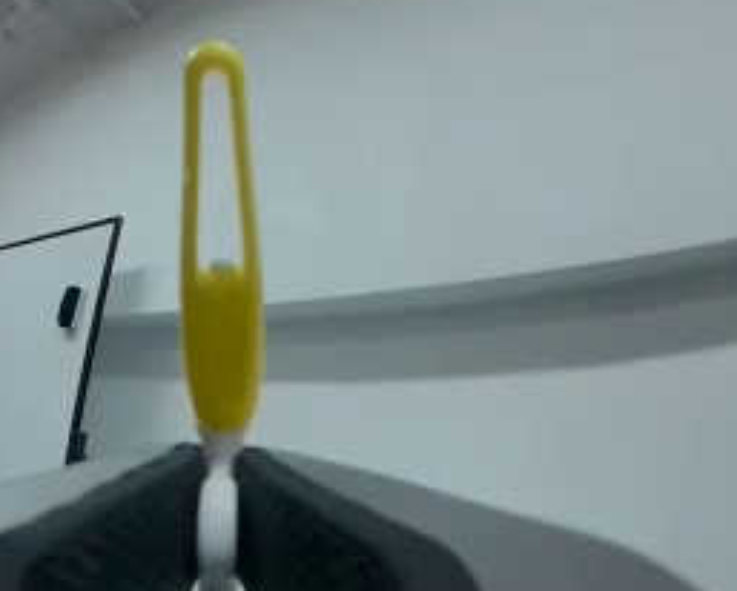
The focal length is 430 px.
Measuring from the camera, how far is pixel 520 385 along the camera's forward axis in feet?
3.152

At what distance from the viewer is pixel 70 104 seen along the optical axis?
1625 millimetres

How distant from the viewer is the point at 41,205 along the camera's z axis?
4.625ft

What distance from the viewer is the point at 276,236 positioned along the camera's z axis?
3.437ft

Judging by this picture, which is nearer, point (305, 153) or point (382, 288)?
point (382, 288)

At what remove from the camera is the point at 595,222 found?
86.9 cm

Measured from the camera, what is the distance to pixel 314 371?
107.3 centimetres

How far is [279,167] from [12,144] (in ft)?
5.955

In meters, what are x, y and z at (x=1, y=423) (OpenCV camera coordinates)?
(-0.980, 0.409, 0.915)

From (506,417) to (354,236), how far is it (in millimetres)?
507

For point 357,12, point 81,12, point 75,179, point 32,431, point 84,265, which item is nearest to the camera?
point 32,431

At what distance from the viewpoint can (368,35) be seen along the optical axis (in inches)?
47.16

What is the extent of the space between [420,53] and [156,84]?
3.450 feet

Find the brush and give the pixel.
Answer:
(216, 305)

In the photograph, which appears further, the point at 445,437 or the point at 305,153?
the point at 305,153

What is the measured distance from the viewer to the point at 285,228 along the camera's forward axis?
3.453 feet

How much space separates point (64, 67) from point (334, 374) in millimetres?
2315

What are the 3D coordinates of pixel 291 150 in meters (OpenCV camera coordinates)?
(-0.199, -0.395, 1.128)
